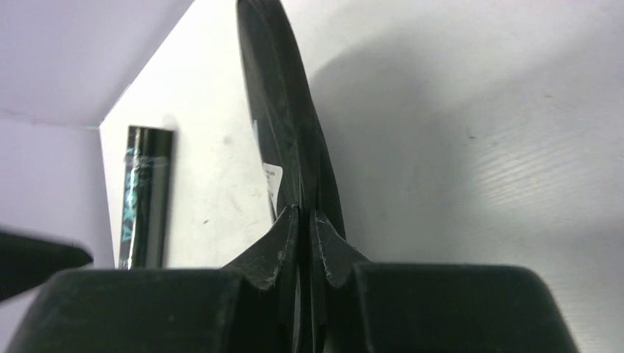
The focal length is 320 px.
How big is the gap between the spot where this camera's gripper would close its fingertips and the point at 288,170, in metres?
0.022

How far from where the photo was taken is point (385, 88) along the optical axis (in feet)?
0.958

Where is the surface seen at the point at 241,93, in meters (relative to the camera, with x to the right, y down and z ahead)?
(-0.091, -0.111, 0.431)

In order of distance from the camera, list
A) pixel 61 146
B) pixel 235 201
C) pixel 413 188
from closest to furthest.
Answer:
pixel 413 188, pixel 235 201, pixel 61 146

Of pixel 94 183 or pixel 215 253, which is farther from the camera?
pixel 94 183

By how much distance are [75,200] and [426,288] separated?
33.93 inches

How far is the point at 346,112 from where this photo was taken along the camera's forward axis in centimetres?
31.9

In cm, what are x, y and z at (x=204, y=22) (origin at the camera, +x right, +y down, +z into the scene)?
(-16.5, -24.3, 50.1)

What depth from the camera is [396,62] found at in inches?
11.28

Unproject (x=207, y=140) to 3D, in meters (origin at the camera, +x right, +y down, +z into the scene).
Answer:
(-0.155, -0.054, 0.482)

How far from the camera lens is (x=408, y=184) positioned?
0.274 meters

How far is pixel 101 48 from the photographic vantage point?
576 millimetres

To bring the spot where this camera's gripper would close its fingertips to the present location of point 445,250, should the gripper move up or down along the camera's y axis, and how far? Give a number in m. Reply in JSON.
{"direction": "down", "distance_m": 0.041}

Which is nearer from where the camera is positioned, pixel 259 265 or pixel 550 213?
pixel 259 265

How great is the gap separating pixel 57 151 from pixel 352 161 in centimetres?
72.1

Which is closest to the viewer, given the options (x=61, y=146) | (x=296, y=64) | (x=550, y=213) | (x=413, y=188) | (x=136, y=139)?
(x=296, y=64)

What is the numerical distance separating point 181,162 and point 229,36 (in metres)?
0.216

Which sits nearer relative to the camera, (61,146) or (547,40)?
(547,40)

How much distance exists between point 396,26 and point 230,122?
0.253 metres

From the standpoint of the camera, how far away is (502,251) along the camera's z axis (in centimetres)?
22.5

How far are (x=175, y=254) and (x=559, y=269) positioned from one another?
50.6 centimetres

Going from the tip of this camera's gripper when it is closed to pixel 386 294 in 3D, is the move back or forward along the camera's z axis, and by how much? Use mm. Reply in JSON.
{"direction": "back", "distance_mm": 117}

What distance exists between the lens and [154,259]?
0.540 m

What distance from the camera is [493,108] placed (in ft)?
0.766

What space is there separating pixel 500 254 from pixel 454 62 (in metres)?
0.151

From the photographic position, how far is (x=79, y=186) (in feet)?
2.352

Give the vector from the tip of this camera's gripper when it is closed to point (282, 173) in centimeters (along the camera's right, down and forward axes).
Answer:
(-1.1, -1.9, 1.1)
